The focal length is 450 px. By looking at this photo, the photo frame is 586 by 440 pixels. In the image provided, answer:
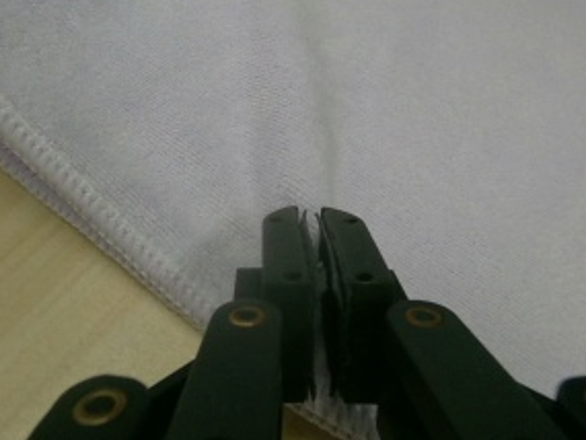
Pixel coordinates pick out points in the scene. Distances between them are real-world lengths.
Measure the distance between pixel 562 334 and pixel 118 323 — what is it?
0.428 feet

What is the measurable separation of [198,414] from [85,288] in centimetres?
7.3

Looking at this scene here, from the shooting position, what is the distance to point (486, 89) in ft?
0.63

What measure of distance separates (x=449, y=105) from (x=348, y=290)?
129 millimetres

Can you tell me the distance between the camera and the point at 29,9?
0.433 ft

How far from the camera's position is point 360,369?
81 millimetres

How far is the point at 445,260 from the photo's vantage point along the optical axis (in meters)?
0.14

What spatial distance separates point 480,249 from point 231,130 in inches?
3.53

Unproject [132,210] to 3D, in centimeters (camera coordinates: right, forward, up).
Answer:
(-3.9, 10.5, 0.2)

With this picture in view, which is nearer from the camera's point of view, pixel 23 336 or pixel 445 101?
pixel 23 336

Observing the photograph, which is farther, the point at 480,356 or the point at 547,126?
the point at 547,126

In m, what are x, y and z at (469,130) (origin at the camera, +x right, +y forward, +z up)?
(0.069, 0.178, 0.035)

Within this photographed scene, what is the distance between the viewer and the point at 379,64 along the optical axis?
179 millimetres

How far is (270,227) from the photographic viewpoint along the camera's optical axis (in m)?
0.10

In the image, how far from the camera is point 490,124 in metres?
0.18

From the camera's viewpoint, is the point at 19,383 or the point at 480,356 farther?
the point at 19,383

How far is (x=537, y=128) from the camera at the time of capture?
0.19 meters

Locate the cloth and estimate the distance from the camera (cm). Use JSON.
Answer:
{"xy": [451, 95], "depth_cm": 18.4}
